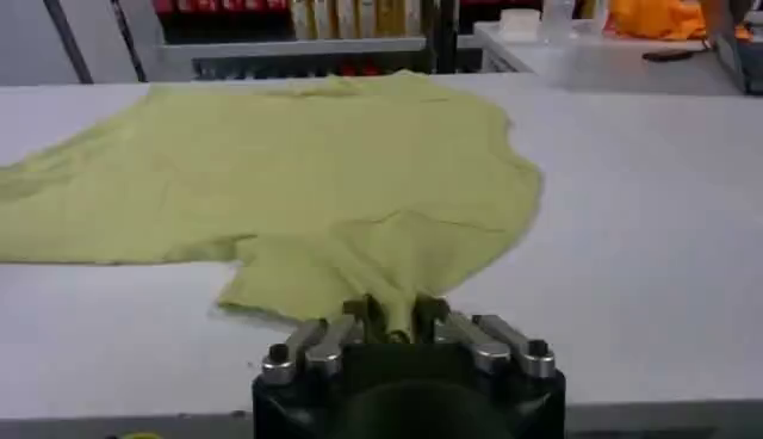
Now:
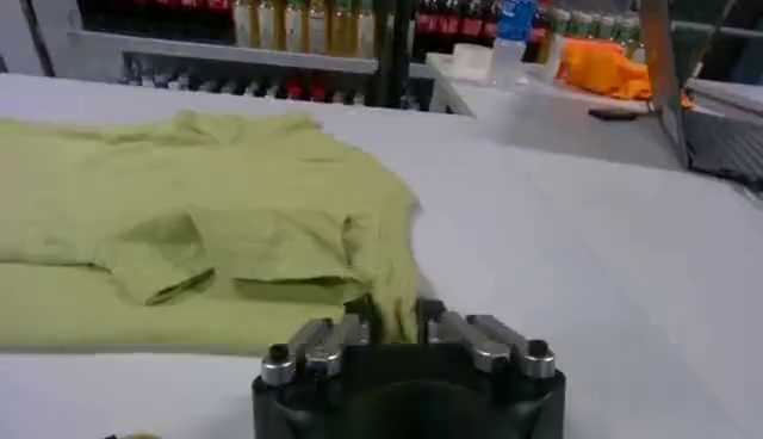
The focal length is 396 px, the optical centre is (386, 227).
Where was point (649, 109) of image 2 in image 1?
[705, 46]
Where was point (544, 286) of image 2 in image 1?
[623, 184]
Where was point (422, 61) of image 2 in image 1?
[470, 31]
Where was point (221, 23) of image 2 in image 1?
[281, 21]
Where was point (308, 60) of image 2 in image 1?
[360, 44]
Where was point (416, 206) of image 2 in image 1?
[508, 142]
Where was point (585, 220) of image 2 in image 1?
[651, 140]
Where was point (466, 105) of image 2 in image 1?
[523, 63]
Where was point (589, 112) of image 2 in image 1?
[644, 56]
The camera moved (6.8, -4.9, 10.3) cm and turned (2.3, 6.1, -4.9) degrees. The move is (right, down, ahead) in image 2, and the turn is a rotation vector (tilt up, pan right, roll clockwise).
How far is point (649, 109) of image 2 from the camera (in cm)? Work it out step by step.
Same point in image 1: (705, 46)
Lens distortion: small
With the camera's turn undone = (705, 46) rotated by (-2.3, -6.1, 4.9) degrees = (649, 101)
Shift in y = 101 - 109 = -8 px, too small to triangulate
Depth by eye ≈ 80.3 cm
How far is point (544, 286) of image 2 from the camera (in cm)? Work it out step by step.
Same point in image 1: (623, 184)
Lens distortion: small
With the camera's turn undone = (623, 184) rotated by (-2.3, -6.1, 4.9) degrees = (570, 219)
Shift in y = 219 - 286 = -67 px
Pixels from centre = 219 - 227 = -8 px
Depth = (focal length · move down - pixels from centre · move ahead) / shift = (396 · (-4.9) - (-8) · 10.3) / (-67) = (-1940.4 - (-82.4)) / (-67) = -1858 / (-67) = 27.7 cm
